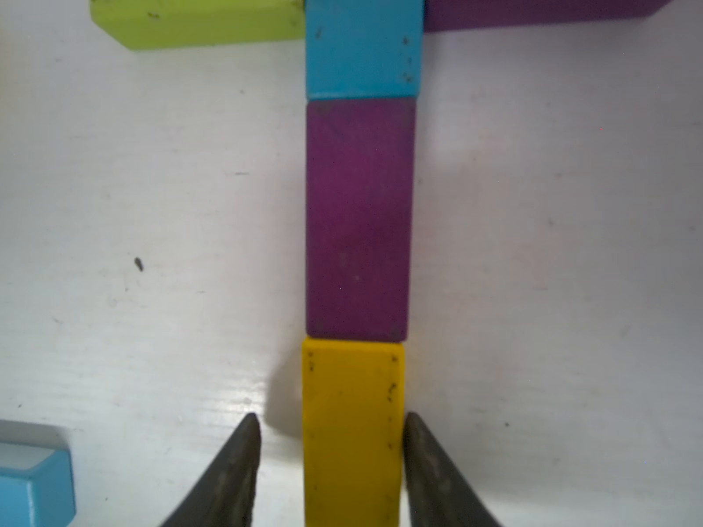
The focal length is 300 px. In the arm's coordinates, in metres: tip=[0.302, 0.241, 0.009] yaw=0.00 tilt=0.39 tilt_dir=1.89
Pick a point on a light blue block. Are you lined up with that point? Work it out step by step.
Light blue block: at (363, 35)
Spot straight below the gripper: (327, 430)
Error right in the picture ≈ 0.009 m
Error up in the picture ≈ 0.104 m
Picture right, in the arm's axes = (cos(yaw), sin(yaw)) = (cos(0.00), sin(0.00)) = (1.000, 0.000)
Picture up, in the arm's axes = (-sin(yaw), cos(yaw)) = (0.000, 1.000)
Move = error right · picture right + error up · picture up = 0.009 · (1.000, 0.000) + 0.104 · (0.000, 1.000) = (0.009, 0.104) m
Goal = tip + move = (0.302, 0.241) + (0.009, 0.104) = (0.311, 0.345) m
Length of the move = √(0.009² + 0.104²) = 0.104 m
Lined up (within 0.02 m)? 0.104 ≥ 0.02, so no
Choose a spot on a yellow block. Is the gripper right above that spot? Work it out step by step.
Yellow block: at (354, 377)
Spot straight below the gripper: (327, 430)
Error right in the picture ≈ 0.008 m
Error up in the picture ≈ 0.021 m
Picture right, in the arm's axes = (cos(yaw), sin(yaw)) = (cos(0.00), sin(0.00)) = (1.000, 0.000)
Picture up, in the arm's axes = (-sin(yaw), cos(yaw)) = (0.000, 1.000)
Move = error right · picture right + error up · picture up = 0.008 · (1.000, 0.000) + 0.021 · (0.000, 1.000) = (0.008, 0.021) m
Goal = tip + move = (0.302, 0.241) + (0.008, 0.021) = (0.310, 0.262) m
Length of the move = √(0.008² + 0.021²) = 0.022 m
Lined up (within 0.02 m)? 0.022 ≥ 0.02, so no
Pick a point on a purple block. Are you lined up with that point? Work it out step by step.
Purple block: at (360, 132)
Spot straight below the gripper: (327, 430)
Error right in the picture ≈ 0.009 m
Error up in the picture ≈ 0.083 m
Picture right, in the arm's axes = (cos(yaw), sin(yaw)) = (cos(0.00), sin(0.00)) = (1.000, 0.000)
Picture up, in the arm's axes = (-sin(yaw), cos(yaw)) = (0.000, 1.000)
Move = error right · picture right + error up · picture up = 0.009 · (1.000, 0.000) + 0.083 · (0.000, 1.000) = (0.009, 0.083) m
Goal = tip + move = (0.302, 0.241) + (0.009, 0.083) = (0.311, 0.324) m
Length of the move = √(0.009² + 0.083²) = 0.083 m
Lined up (within 0.02 m)? 0.083 ≥ 0.02, so no
